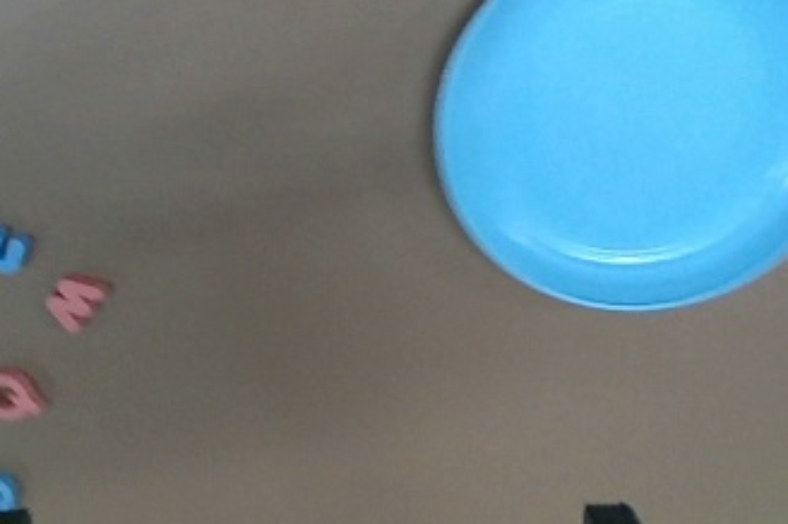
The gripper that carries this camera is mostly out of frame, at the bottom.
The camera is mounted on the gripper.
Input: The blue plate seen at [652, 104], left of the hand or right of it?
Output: From what I can see, right.
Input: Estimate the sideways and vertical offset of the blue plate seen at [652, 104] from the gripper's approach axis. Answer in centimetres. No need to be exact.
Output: Shift 15 cm to the right and 6 cm up.
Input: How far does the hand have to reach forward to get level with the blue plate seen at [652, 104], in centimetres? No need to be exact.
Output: Approx. 30 cm.
